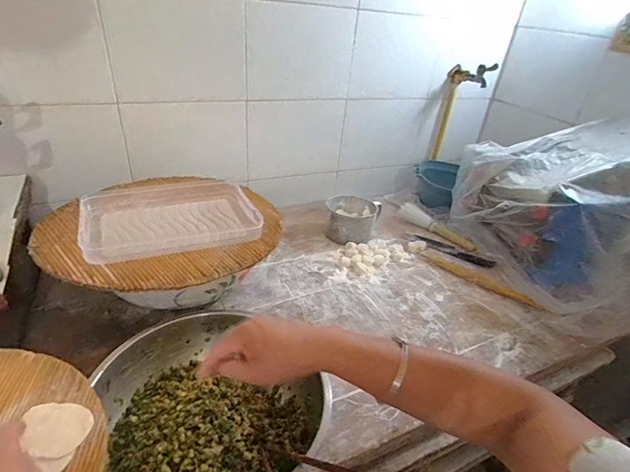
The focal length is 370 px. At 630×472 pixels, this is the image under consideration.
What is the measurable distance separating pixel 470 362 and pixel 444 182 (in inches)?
34.42

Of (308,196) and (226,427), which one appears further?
(308,196)

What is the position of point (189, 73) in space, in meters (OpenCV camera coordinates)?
(-0.363, -0.472, 1.068)

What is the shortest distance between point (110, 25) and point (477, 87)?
1114 mm

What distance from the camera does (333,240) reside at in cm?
99.0

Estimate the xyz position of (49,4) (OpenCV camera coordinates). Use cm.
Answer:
(-55.0, -48.1, 76.3)

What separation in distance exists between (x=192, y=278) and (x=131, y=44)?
83.0 cm

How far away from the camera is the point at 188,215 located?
0.743 meters

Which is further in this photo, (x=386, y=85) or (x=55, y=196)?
(x=386, y=85)

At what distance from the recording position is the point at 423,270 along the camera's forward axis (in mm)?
917

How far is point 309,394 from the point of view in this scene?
1.814 feet

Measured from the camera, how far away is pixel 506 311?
0.821 metres

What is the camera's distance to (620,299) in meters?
0.823

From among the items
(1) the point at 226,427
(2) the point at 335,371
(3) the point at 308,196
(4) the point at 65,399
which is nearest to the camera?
(2) the point at 335,371

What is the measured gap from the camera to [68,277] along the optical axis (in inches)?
21.91

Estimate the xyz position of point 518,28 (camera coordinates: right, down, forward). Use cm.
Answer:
(73.5, -75.1, 133.2)

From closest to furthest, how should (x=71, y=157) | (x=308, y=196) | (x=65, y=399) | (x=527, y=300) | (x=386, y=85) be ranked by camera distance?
(x=65, y=399) → (x=527, y=300) → (x=71, y=157) → (x=386, y=85) → (x=308, y=196)

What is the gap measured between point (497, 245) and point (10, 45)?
1.205 meters

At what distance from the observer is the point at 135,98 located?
3.663ft

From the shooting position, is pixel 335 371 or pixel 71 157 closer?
pixel 335 371

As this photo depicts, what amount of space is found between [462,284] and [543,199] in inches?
10.11

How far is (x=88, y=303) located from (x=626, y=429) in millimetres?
1274

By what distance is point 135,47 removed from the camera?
104.9 cm
